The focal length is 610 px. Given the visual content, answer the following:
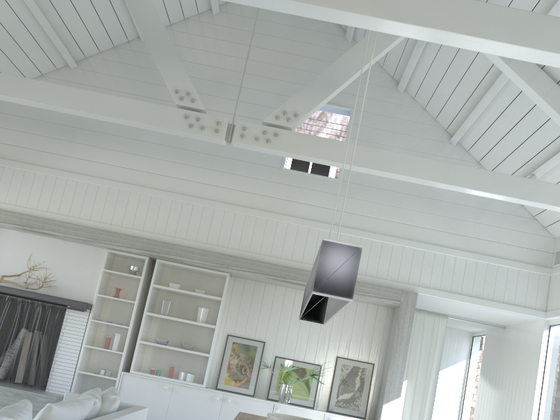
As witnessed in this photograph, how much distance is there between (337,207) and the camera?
7.80 meters

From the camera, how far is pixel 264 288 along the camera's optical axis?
789 cm

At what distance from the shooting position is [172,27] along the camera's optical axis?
8400 mm

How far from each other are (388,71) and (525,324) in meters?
3.86

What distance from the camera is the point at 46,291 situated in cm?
763

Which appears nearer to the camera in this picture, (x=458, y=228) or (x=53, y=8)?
(x=53, y=8)

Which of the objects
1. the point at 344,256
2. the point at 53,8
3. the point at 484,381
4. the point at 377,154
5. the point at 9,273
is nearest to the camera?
the point at 344,256

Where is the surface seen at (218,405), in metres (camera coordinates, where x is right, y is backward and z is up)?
(-0.76, -7.25, -2.37)

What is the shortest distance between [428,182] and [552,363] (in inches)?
129

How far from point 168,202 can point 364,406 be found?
3.59 meters

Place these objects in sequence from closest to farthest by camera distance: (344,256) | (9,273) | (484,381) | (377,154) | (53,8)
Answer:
(344,256), (377,154), (53,8), (9,273), (484,381)

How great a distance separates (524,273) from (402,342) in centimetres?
182

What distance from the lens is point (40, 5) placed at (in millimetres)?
7064

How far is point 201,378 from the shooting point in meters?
7.74

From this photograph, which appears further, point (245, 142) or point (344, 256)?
point (245, 142)

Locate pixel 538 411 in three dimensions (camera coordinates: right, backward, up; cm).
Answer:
(317, -717, -245)

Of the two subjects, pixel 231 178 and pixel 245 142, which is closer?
pixel 245 142

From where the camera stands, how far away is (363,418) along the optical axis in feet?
24.4

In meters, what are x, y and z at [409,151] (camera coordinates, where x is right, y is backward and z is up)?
(1.69, -7.99, 0.75)

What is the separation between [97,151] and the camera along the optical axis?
7.97 meters

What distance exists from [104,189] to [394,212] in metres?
3.70

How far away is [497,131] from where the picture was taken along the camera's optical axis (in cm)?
713

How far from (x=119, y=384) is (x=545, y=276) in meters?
5.48
